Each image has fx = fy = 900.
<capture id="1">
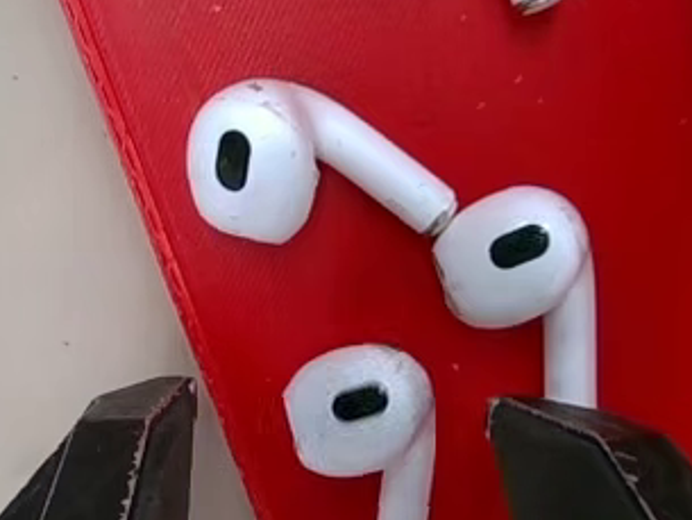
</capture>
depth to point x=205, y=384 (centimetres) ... 11.1
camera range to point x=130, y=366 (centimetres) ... 11.2
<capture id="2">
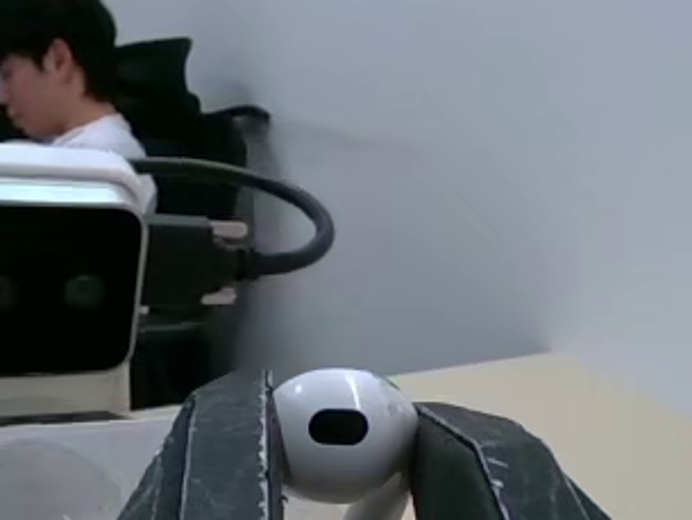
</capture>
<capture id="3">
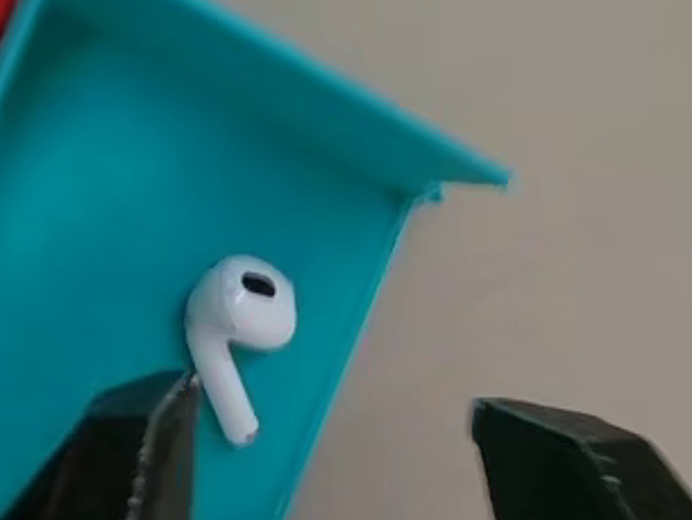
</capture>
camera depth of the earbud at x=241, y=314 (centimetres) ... 14.1
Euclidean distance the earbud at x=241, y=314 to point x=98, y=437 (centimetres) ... 6.6
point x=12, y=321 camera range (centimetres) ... 13.8
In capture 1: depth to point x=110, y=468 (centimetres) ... 7.9
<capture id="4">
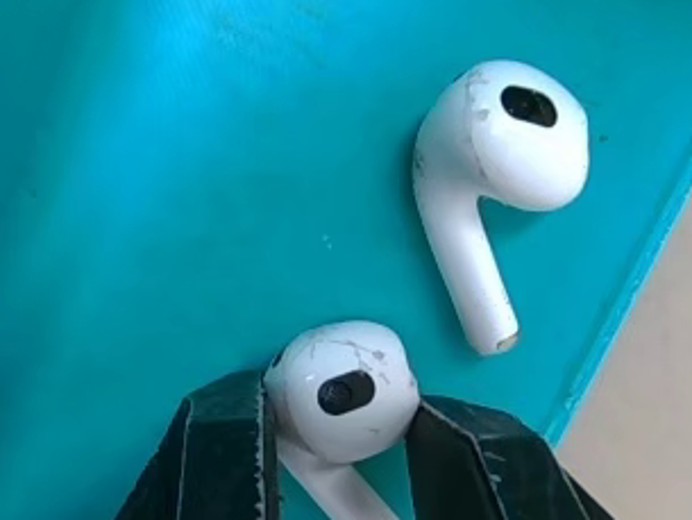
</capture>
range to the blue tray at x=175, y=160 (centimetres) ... 10.5
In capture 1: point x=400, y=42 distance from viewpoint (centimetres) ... 11.3
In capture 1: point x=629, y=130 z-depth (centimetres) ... 11.4
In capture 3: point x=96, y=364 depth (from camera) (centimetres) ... 14.5
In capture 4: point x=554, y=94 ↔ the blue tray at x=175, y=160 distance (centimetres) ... 4.3
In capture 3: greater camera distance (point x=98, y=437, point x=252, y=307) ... point x=252, y=307
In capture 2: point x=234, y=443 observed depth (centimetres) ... 7.8
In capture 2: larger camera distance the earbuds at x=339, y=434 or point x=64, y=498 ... point x=64, y=498
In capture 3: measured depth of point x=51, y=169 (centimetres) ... 14.0
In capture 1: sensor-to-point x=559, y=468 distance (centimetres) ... 9.0
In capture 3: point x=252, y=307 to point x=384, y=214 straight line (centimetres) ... 3.6
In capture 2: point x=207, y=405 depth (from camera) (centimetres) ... 8.6
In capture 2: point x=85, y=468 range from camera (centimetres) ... 16.2
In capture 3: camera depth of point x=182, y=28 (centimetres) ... 13.2
